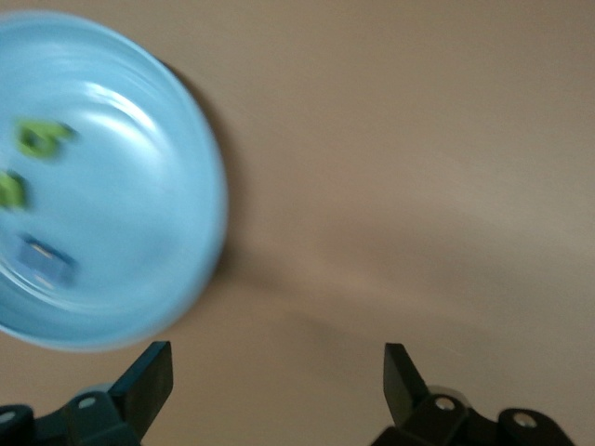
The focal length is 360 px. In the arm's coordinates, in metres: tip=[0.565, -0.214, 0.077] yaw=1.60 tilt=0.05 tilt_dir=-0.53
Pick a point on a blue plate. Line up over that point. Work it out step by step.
Blue plate: pixel (110, 248)
Going straight down, the gripper lands at: (288, 301)
Offset right in the image ~ -0.118 m
Offset up in the image ~ 0.040 m
Image right, in the arm's axes = (cos(yaw), sin(yaw)) = (cos(1.60), sin(1.60)) = (-0.029, 1.000)
Image up, in the arm's axes = (-sin(yaw), cos(yaw)) = (-1.000, -0.029)
Move = offset right * image right + offset up * image up = -0.118 * (-0.029, 1.000) + 0.040 * (-1.000, -0.029) = (-0.037, -0.119) m
New position = tip + move = (0.565, -0.214) + (-0.037, -0.119) = (0.528, -0.333) m
Distance to move = sqrt((-0.037)**2 + (-0.119)**2) = 0.125 m
Already lined up (within 0.02 m)? 0.125 >= 0.02, so no
